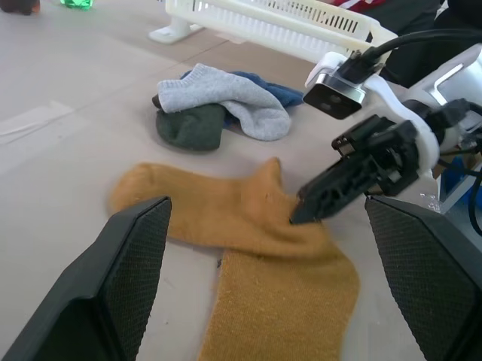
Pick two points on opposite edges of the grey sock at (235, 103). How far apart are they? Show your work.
Physical span ≈ 15.3 cm
Opposite edges: (161, 81), (290, 119)
Span in the image = √((290 - 161)² + (119 - 81)²) = 134 px
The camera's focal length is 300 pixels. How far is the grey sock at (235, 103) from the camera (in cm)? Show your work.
Distance = focal length · physical span / span in the image = 300 · 15.3 / 134 = 34.3 cm
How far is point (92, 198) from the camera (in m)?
0.227
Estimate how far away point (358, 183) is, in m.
0.234
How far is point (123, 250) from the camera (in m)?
0.065
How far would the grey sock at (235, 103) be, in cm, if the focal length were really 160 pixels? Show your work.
Distance = focal length · physical span / span in the image = 160 · 15.3 / 134 = 18.3 cm
